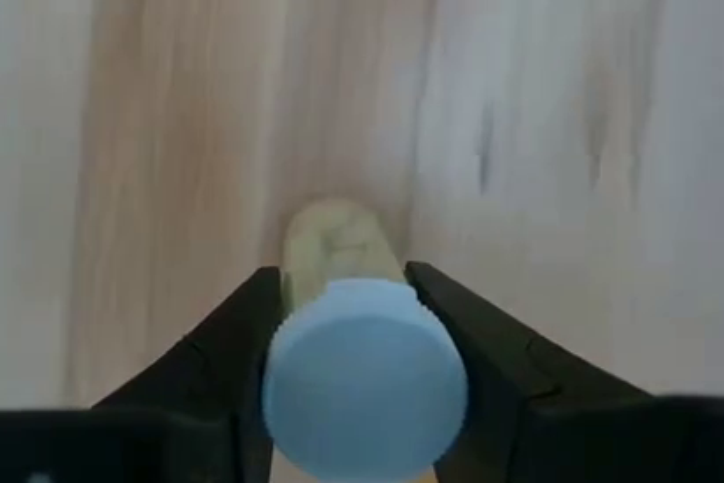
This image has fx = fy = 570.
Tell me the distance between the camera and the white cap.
Relative to the camera, the white cap sits at a depth of 7.7 centimeters.
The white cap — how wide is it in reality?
The estimated width of the white cap is 2.7 centimeters.
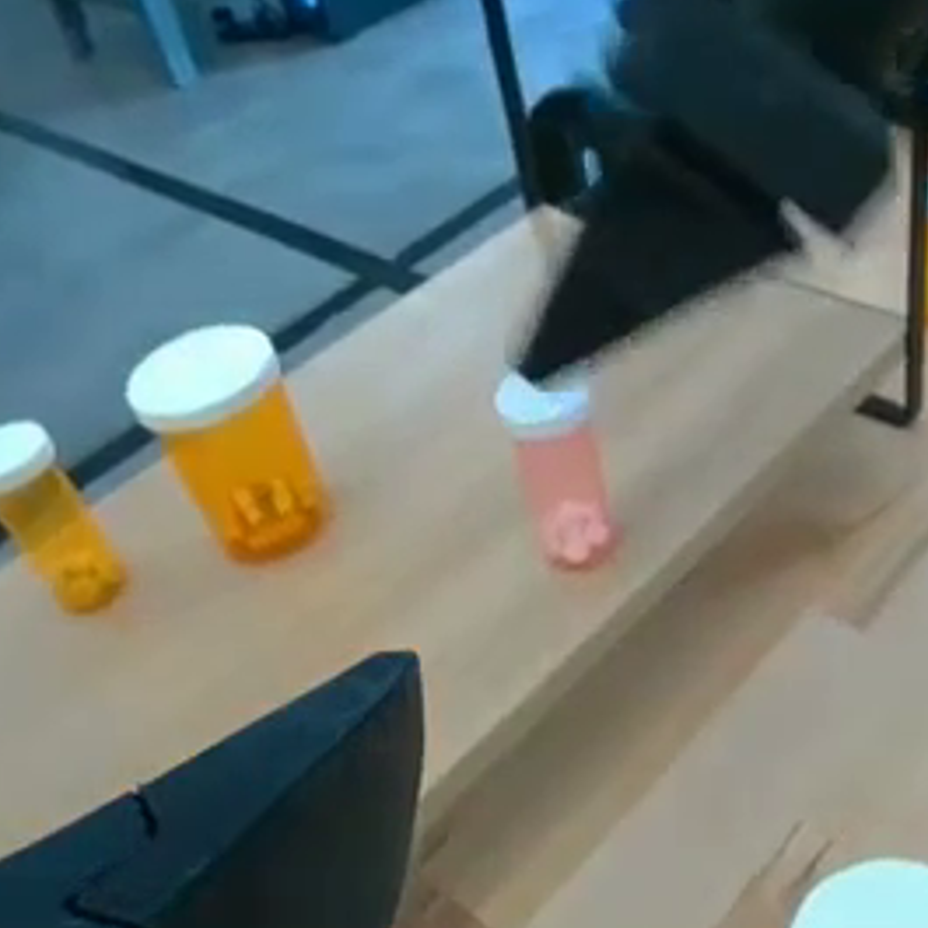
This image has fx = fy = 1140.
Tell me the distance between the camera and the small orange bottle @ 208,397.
Relative to the camera, the small orange bottle @ 208,397 sits at a depth of 33.3 centimeters.
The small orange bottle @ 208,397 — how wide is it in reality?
The estimated width of the small orange bottle @ 208,397 is 3.9 centimeters.
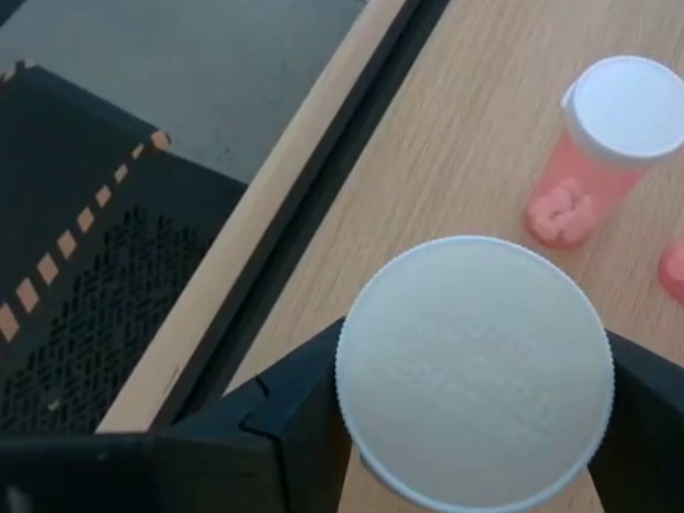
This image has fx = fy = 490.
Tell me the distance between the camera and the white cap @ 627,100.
Relative to the camera, the white cap @ 627,100 sits at a depth of 10.4 centimeters.
